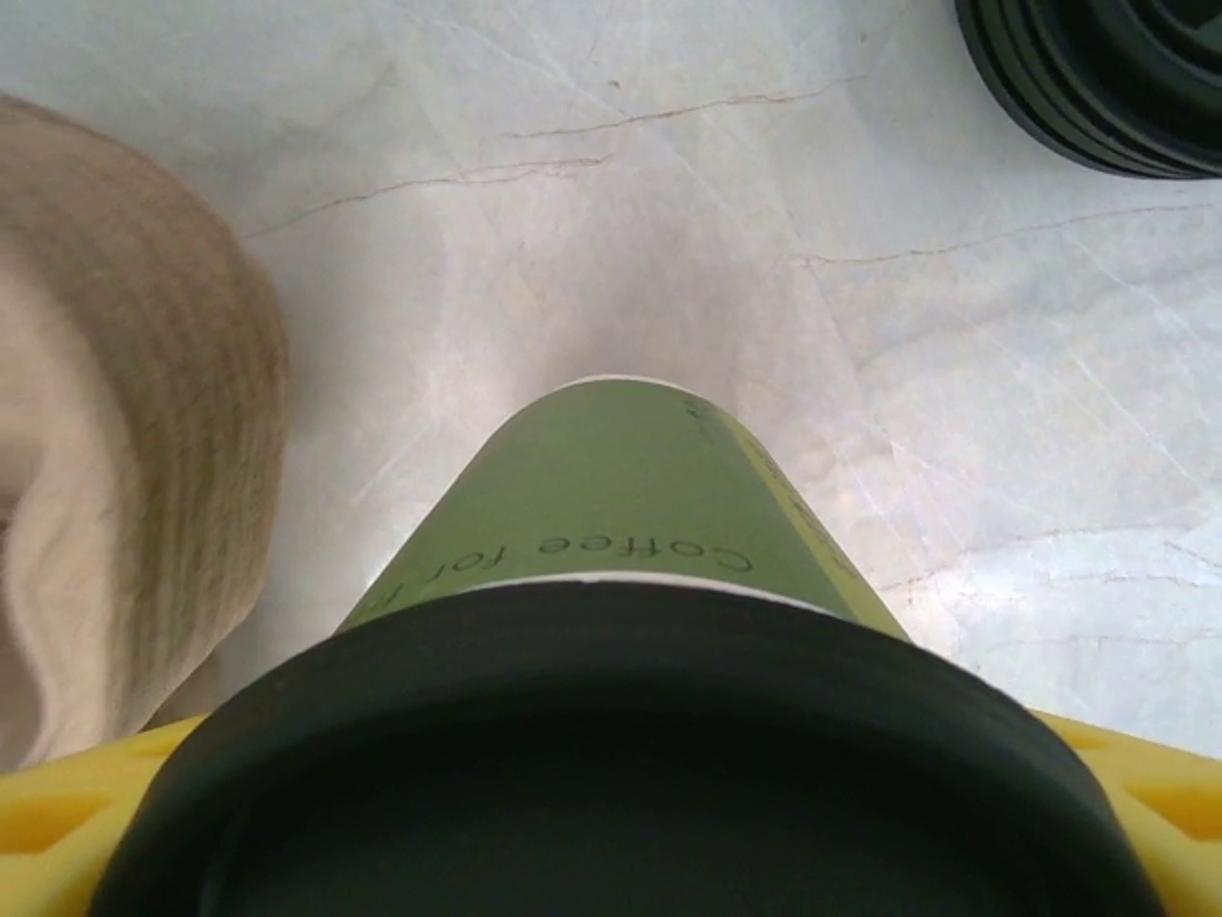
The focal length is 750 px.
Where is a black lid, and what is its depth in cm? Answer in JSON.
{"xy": [562, 746], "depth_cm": 5.6}
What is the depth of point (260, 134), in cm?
15.8
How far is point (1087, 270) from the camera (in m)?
0.163
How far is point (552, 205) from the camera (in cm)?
16.2
